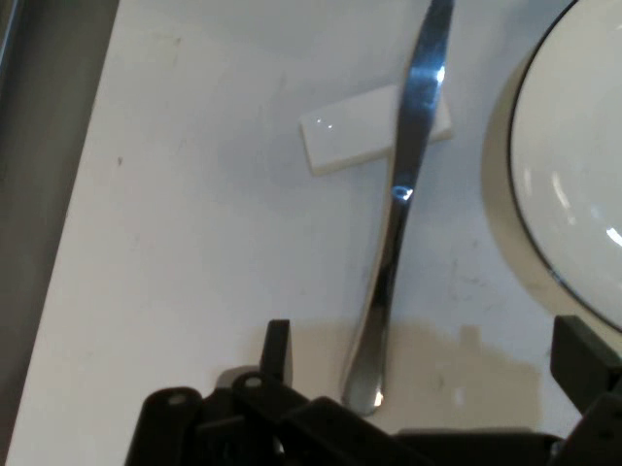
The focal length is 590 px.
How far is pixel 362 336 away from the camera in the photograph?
29.8cm

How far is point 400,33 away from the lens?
309mm

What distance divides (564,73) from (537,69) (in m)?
0.02

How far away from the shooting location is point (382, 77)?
309 millimetres

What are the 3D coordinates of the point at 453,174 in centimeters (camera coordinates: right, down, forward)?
(7.1, -2.9, 29.6)

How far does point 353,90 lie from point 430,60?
42 mm

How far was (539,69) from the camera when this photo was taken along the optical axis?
26.0 centimetres

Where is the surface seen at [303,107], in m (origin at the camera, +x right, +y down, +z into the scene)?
(-0.004, -0.068, 0.319)

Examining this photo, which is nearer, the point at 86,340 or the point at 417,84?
the point at 417,84

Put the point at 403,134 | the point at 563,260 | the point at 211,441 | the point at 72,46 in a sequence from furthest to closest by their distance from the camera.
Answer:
1. the point at 72,46
2. the point at 403,134
3. the point at 563,260
4. the point at 211,441

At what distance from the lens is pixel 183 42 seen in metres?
0.34

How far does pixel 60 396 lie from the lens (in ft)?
1.12

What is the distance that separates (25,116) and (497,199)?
29.2 centimetres

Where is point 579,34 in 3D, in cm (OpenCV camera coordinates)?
(11.9, -8.8, 26.3)

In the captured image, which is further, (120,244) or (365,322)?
(120,244)

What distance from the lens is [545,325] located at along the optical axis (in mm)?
280

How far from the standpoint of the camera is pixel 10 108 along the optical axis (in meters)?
0.38

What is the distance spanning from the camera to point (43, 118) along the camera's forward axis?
1.226ft

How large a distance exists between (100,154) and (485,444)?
300 millimetres

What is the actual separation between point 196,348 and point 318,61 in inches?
6.70

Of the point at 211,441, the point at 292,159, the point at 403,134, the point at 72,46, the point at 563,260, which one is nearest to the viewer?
the point at 211,441

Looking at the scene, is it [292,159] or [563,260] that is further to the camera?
[292,159]

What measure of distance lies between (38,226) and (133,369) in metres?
0.11
